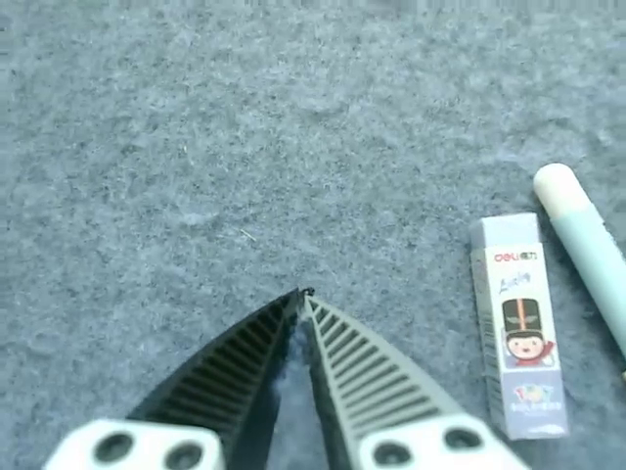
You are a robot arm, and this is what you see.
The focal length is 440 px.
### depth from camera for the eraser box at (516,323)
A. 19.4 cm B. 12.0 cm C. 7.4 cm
B

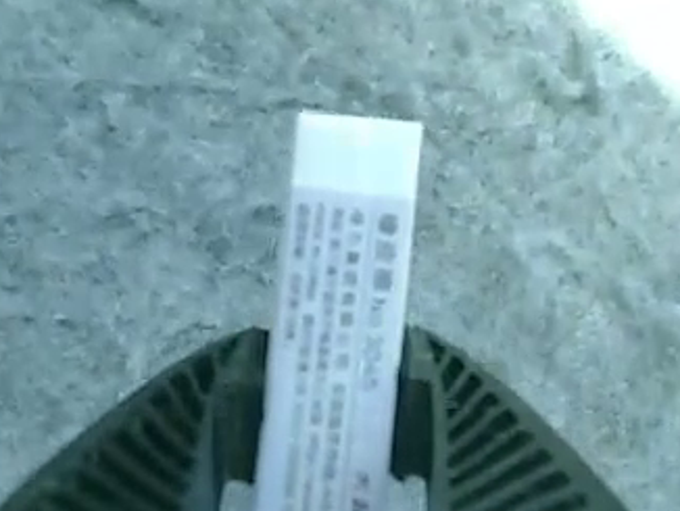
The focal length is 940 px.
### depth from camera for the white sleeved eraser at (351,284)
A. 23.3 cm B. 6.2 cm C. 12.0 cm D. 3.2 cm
C

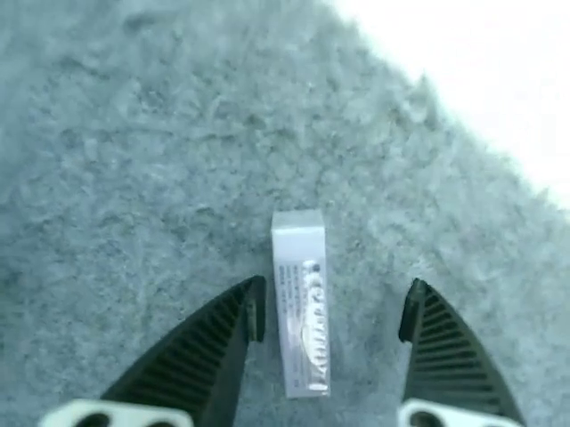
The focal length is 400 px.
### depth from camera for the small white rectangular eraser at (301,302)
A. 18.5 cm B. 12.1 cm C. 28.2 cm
B

